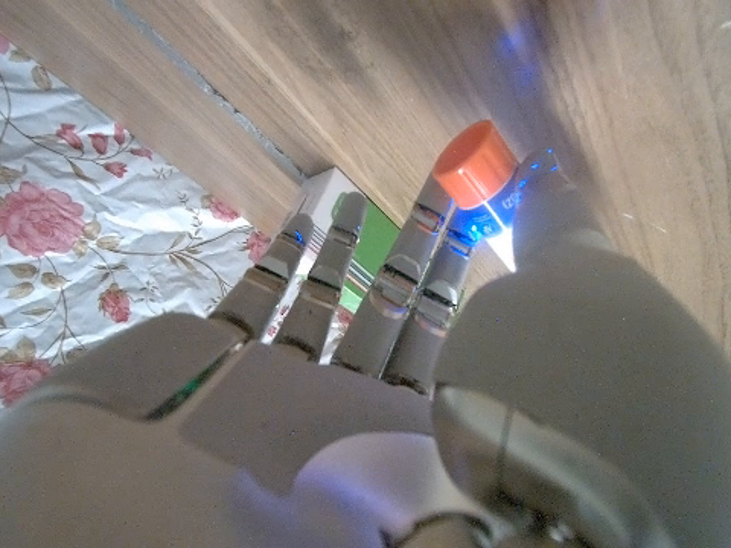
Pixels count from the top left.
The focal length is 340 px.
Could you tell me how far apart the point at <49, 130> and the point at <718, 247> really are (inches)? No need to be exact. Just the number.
24
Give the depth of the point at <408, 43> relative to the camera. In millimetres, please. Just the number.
156
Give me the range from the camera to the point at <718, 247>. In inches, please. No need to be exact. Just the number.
7
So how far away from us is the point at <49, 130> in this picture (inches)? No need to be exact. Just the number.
16
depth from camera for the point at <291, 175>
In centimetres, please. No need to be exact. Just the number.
33
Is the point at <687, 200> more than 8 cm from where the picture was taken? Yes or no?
Yes
